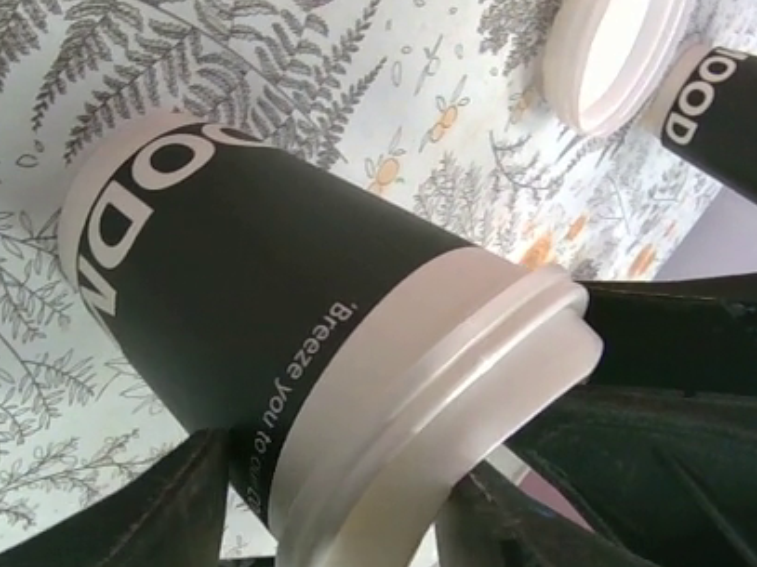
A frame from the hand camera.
**Question:** If the arm must approach the dark paper cup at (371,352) from the side without crossing over the lid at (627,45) in the image, should it come from the left or right?
**Answer:** left

**Question:** Pushed sideways the short way to the frame's border, which border does the lid hit, left or right?
**Answer:** right

**Question:** Using a camera frame where z increases straight out from the lens, is the z value of the lid larger than that of the dark paper cup?
**Answer:** yes

**Question:** Starting a slow downward pan at the top of the picture, which would a viewer see before the other: the lid or the dark paper cup?
**Answer:** the lid

**Question:** If you convert top-origin pixel y to y-up coordinates using y' = height - y, which has the smaller y', the dark paper cup or the lid?
**Answer:** the dark paper cup

